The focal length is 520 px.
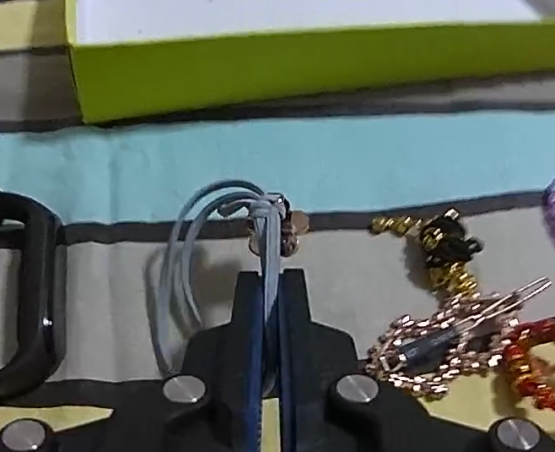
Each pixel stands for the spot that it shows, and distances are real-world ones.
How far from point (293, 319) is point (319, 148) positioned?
0.101m

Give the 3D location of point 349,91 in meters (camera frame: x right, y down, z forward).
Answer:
(0.030, -0.055, 0.209)

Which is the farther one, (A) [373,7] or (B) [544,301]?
(A) [373,7]

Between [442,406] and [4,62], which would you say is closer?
[442,406]

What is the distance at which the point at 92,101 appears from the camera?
0.173 metres

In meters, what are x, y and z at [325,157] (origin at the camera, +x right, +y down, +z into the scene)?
(0.017, -0.025, 0.186)

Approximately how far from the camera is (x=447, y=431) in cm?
7.3

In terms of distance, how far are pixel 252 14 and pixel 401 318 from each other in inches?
6.38

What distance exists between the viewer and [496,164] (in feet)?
0.635

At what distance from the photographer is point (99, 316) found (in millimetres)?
142

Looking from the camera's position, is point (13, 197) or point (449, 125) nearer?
point (13, 197)

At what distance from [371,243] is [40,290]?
0.102 meters

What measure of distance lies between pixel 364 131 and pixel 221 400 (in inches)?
5.56

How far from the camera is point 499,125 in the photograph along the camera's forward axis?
208 millimetres

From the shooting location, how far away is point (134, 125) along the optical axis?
7.31 inches

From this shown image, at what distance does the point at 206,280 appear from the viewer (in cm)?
15.4

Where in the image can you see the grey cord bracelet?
[181, 272]

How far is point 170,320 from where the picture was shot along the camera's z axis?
0.473 ft
